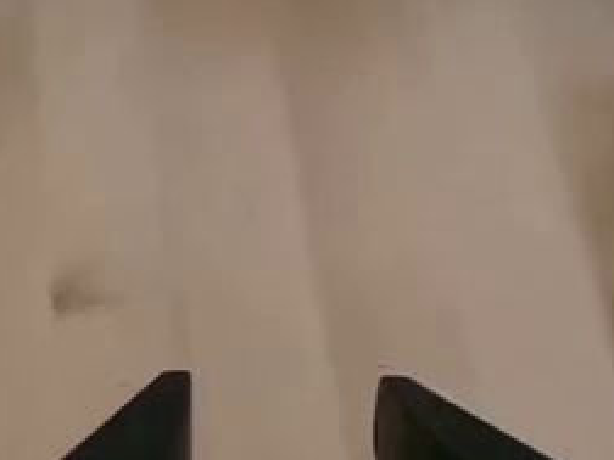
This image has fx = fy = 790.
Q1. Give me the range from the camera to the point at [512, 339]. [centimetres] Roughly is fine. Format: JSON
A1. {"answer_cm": 27}

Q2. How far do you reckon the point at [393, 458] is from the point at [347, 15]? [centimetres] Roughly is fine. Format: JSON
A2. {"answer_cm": 24}

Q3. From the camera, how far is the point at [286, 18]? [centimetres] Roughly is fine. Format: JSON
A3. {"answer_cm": 31}

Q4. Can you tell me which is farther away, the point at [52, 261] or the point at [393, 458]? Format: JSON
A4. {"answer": "point at [52, 261]"}

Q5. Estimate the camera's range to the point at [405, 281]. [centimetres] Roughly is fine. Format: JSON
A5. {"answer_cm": 28}

